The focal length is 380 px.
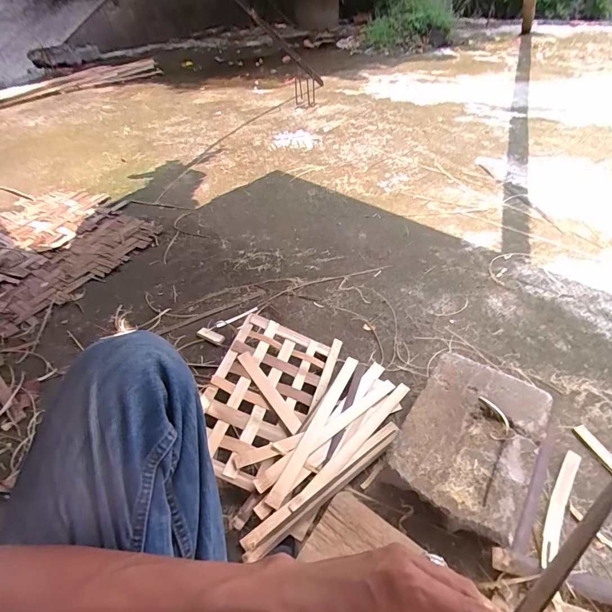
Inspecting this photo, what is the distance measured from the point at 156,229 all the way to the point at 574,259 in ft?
4.298

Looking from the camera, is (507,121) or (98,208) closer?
(98,208)

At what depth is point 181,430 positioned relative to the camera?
370 mm

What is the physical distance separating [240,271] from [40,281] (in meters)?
0.595

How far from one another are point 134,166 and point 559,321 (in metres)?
1.820

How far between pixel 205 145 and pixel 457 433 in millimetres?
1703

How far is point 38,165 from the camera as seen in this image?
5.720 feet

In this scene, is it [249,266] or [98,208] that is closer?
[249,266]

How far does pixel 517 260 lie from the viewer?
107.8 centimetres

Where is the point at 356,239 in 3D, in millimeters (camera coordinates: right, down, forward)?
(161, -212, 1212)

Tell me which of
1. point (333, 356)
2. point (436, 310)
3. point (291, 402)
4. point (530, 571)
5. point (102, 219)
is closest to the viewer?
point (530, 571)

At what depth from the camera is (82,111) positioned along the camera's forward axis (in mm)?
2352

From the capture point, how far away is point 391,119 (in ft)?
6.375

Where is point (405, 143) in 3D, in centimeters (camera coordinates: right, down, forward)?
(45.2, -73.5, 171.3)

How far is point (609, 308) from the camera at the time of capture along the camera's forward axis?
36.47 inches

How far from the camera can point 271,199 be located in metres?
1.446

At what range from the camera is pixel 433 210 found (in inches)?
51.39

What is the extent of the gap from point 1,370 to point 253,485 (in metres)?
0.702

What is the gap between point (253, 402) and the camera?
75.3cm

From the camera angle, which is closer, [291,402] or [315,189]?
[291,402]

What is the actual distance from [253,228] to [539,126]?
143.2 cm

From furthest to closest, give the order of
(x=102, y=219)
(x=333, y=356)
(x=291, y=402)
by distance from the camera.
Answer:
(x=102, y=219) > (x=333, y=356) > (x=291, y=402)

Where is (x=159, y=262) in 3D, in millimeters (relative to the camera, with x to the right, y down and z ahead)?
(-465, -137, 1201)
